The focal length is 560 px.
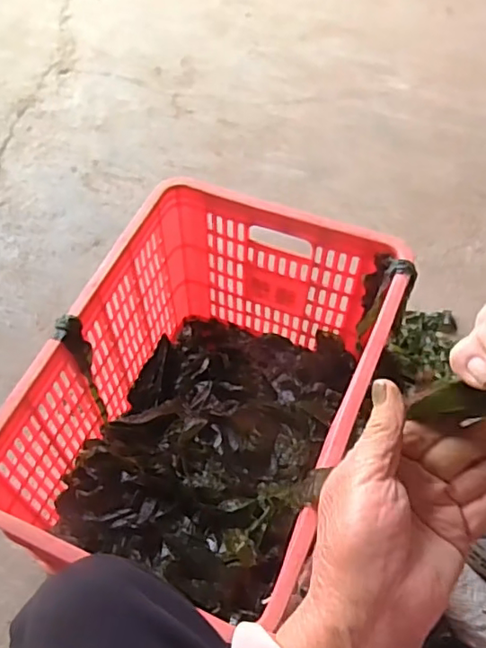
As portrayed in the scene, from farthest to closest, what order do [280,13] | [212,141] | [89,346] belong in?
[280,13]
[212,141]
[89,346]

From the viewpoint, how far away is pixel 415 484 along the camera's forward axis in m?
0.283

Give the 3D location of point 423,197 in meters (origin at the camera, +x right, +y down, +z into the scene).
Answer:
(0.344, -0.236, 1.170)

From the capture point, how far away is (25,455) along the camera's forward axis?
0.638 metres

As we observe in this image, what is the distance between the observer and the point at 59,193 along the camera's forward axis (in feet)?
3.932

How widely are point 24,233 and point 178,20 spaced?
31.20 inches

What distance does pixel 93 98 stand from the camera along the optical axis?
54.69 inches

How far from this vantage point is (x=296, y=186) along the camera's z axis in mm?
1214

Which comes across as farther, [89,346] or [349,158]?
[349,158]

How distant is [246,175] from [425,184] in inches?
13.95

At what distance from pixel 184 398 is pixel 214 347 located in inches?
5.09

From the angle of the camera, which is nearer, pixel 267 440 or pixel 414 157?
pixel 267 440

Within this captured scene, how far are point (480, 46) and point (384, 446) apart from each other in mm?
1456

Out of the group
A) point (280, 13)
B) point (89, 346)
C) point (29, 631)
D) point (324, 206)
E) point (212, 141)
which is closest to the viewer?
point (29, 631)

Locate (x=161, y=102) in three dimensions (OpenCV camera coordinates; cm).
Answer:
(-19.4, -50.0, 137.6)

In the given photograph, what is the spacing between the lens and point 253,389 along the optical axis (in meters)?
0.841

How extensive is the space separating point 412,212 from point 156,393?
622mm

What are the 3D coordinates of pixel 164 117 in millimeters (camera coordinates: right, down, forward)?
(-181, -458, 1345)

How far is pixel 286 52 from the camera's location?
1.493 m

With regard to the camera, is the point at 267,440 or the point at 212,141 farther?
the point at 212,141

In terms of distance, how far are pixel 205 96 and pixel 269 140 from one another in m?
0.215

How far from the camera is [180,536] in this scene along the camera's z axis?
2.172 ft

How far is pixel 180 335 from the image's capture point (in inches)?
38.34
